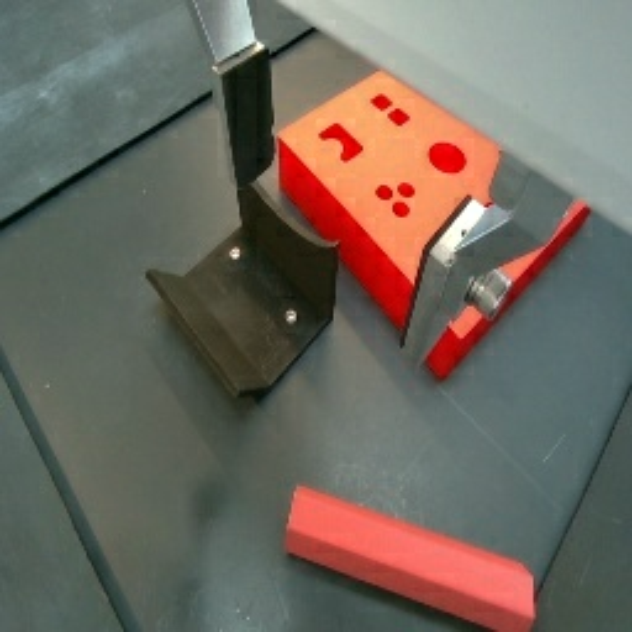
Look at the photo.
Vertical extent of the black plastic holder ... 6 cm
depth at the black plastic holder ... 34 cm
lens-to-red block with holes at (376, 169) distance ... 36 cm
